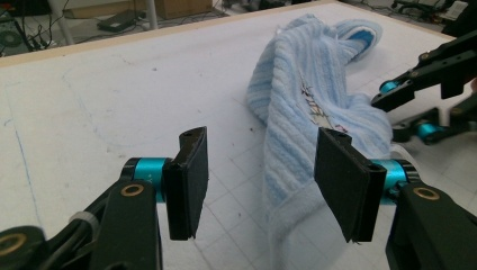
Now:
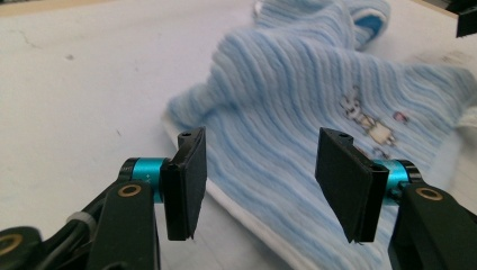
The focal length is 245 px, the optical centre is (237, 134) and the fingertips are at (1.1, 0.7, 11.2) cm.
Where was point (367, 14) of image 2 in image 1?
[360, 29]
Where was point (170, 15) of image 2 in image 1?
[215, 41]
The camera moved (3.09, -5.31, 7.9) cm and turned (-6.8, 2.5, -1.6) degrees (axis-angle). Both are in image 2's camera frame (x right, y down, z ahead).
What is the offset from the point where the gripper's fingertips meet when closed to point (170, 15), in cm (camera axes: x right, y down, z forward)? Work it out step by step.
Same point in image 1: (215, 41)
Lens distortion: small
Corrected for the turn = (215, 41) rotated by (6.8, -2.5, 1.6) degrees = (206, 5)
Disparity in x = 206 − 170 = 36 px
Pixels from centre = 206 − 237 = -31 px
Depth = (focal length × move right − pixels from centre × move ahead) ÷ disparity = (245 × 3.09 − (-31) × 7.9) ÷ 36 = (757.05 − (-244.9)) ÷ 36 = 1001.95 ÷ 36 = 27.8 cm
Right of the camera = (x − centre x) × depth ÷ focal length = (170 − 237) × 27.8 ÷ 245 = -7.6 cm
Down from the camera = (y − centre y) × depth ÷ focal length = (15 − 134) × 27.8 ÷ 245 = -13.5 cm
Offset = (right, down, depth) − fingertips = (-7.6, -13.5, 27.8) − (1.1, 0.7, 11.2) = (-8.7, -14.2, 16.6) cm
Between the fingers? no
